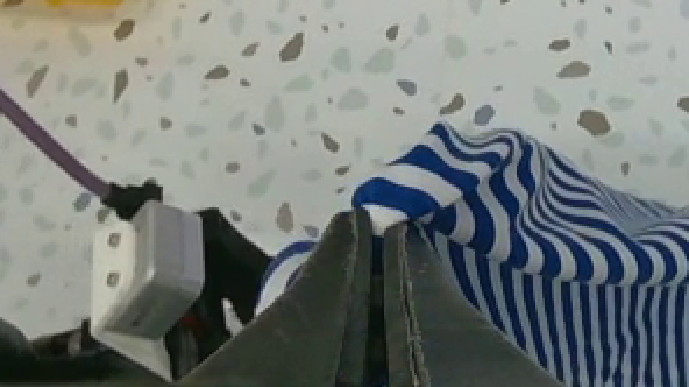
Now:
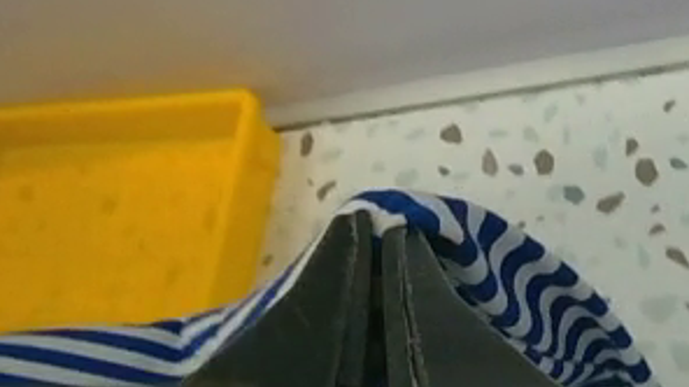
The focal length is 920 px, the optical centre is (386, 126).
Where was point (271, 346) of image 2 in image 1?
on the gripper
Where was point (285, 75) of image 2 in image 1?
out of view
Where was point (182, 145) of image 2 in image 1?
out of view
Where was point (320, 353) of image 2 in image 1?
on the gripper
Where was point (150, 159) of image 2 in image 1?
out of view
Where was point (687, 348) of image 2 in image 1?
out of view
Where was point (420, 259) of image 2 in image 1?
on the gripper
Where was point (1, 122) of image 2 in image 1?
out of view
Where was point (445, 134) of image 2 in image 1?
out of view
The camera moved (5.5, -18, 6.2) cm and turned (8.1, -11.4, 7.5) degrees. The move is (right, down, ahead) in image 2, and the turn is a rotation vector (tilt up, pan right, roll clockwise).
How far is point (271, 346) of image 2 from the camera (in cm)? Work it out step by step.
Same point in image 1: it moves with the camera, so can't triangulate
Depth by eye ≈ 9.0 cm
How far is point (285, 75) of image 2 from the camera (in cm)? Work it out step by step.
Same point in image 1: out of view, so can't triangulate
Depth by eye ≈ 73.1 cm
